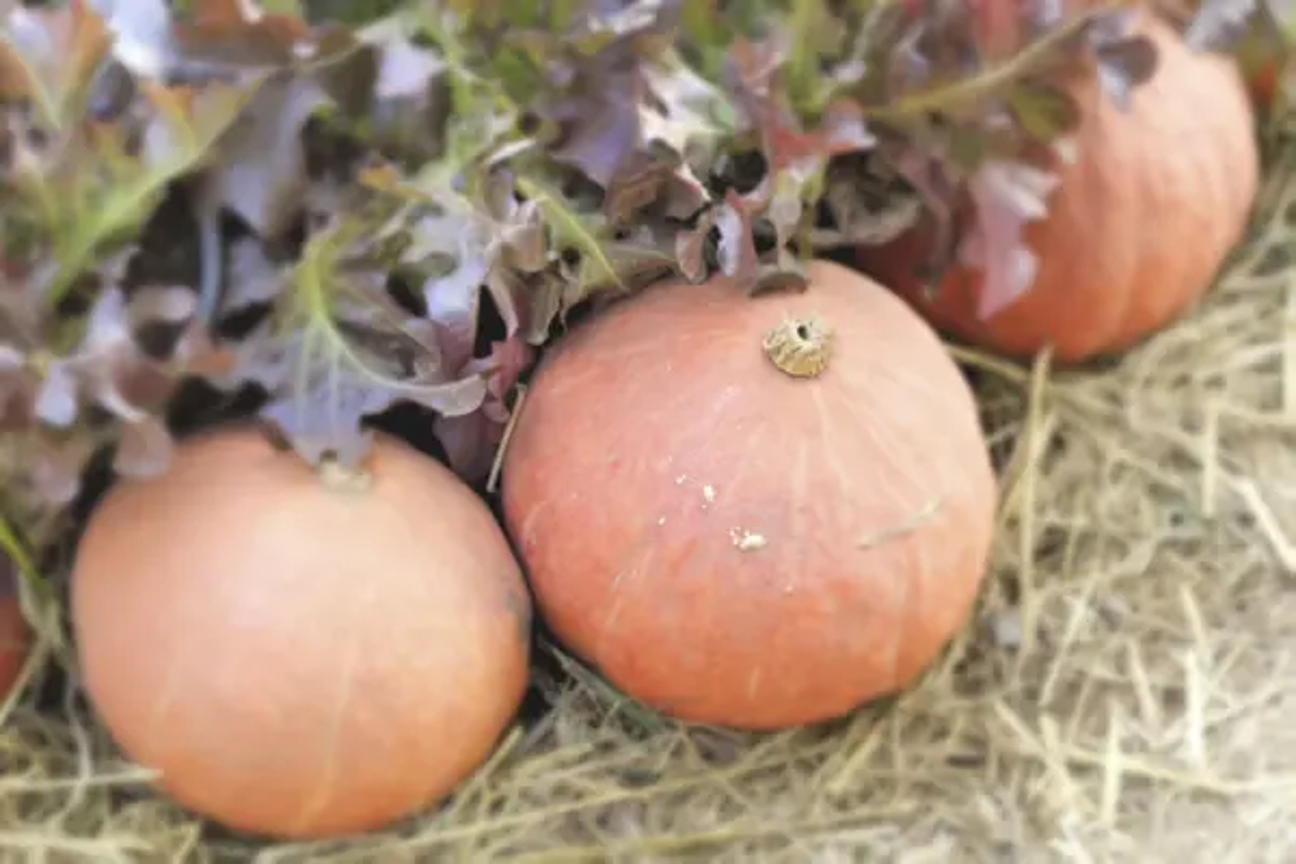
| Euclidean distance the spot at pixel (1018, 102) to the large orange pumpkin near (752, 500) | 260 mm |
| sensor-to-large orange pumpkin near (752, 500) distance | 1120 mm |
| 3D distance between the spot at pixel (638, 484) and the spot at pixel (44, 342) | 274 mm |
